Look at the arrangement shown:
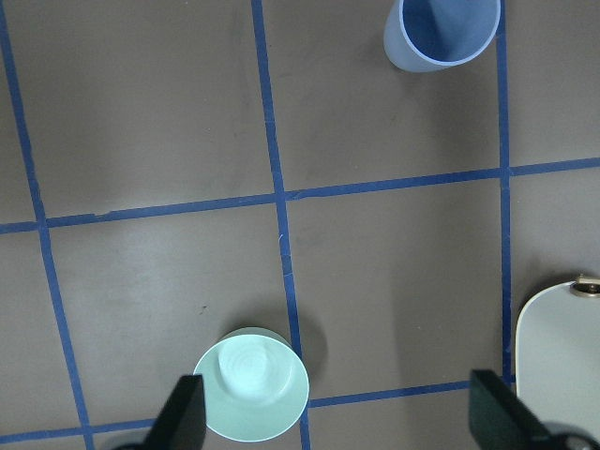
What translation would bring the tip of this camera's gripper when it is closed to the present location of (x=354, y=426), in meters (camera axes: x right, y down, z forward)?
(0.049, 0.173, 0.339)

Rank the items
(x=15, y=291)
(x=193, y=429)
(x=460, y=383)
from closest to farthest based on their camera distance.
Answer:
(x=193, y=429)
(x=15, y=291)
(x=460, y=383)

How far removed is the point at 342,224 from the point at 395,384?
0.639ft

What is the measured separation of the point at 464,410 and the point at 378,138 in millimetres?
326

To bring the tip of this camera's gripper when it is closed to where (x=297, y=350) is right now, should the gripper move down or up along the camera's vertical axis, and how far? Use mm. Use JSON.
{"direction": "down", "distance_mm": 80}

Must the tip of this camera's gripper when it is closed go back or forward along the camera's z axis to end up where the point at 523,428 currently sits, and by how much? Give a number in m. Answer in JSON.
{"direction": "back", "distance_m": 0.050}

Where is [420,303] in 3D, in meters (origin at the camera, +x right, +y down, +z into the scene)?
(0.129, 0.085, 0.475)

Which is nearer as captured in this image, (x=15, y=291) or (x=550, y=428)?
(x=15, y=291)

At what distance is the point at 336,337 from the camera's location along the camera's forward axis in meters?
0.478

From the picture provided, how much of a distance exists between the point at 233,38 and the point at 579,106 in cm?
35.3

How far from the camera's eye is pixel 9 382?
47.2 cm

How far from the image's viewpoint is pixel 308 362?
0.482 m

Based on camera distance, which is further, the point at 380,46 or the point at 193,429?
the point at 380,46

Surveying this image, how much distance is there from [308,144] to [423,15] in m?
0.164

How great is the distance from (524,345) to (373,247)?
0.203 metres

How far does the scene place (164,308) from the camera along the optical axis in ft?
1.521

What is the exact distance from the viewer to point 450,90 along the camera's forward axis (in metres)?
0.434

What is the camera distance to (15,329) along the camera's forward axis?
1.513 feet

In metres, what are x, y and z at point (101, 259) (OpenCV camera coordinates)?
(-0.207, 0.035, 0.451)

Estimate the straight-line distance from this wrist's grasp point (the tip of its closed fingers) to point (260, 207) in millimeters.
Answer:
302

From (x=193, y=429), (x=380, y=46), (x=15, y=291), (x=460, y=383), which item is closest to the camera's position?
(x=193, y=429)

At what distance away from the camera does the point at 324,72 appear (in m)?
0.425

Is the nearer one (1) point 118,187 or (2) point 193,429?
(2) point 193,429

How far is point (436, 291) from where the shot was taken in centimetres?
47.3

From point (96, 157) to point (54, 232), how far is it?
8.9 centimetres

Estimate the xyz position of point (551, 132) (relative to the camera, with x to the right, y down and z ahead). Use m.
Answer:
(0.256, -0.095, 0.446)

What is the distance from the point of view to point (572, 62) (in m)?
0.433
